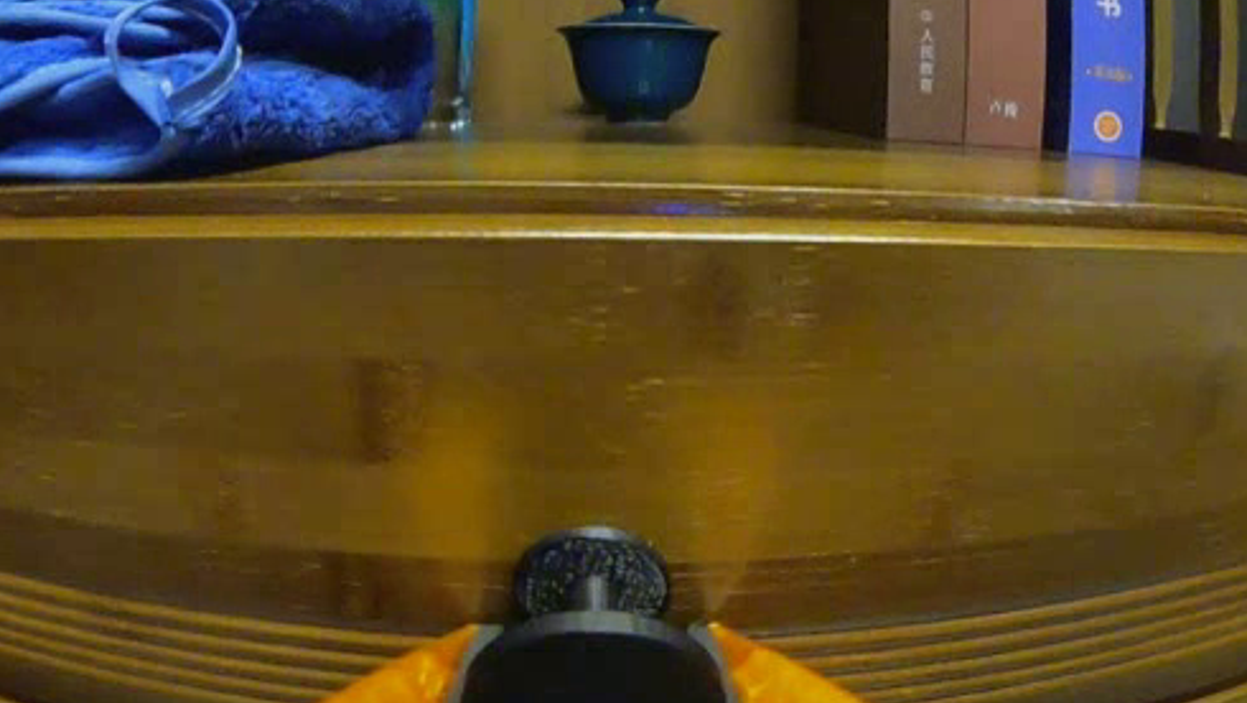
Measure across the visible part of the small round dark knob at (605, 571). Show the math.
Actual span ≈ 2.6 cm
Edges: (511, 573), (667, 571)
Span in pixels = √((667 − 511)² + (573 − 571)²) = 156 px
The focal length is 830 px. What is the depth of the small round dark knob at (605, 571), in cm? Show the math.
Depth = focal length × actual span / span in pixels = 830 × 2.6 / 156 = 13.8 cm
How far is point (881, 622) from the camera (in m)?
0.143
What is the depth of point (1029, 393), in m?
0.133
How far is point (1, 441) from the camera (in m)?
0.131
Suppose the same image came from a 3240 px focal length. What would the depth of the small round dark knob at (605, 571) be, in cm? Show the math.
Depth = focal length × actual span / span in pixels = 3240 × 2.6 / 156 = 54.0 cm
